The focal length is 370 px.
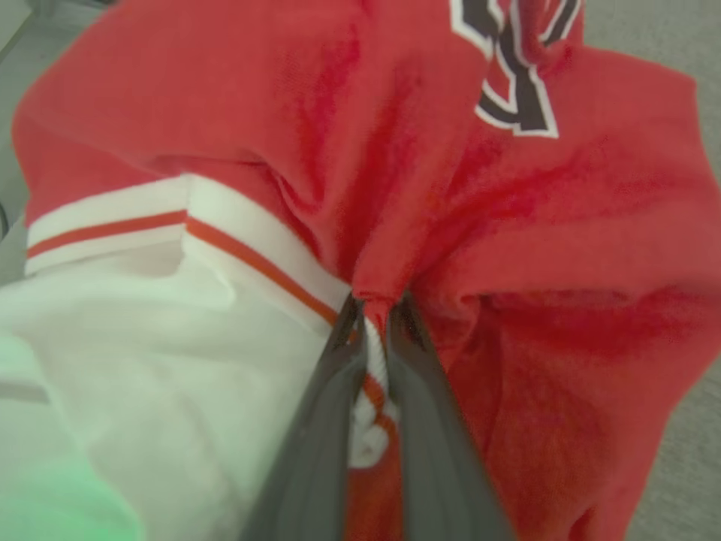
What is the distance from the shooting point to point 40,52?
53.4cm

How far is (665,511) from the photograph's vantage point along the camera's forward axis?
90 millimetres

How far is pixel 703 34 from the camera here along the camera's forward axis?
0.524 feet

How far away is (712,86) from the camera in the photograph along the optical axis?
0.14 meters

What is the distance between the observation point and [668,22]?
163 millimetres

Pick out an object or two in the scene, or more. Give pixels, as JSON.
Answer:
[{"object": "garment", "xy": [417, 188]}]
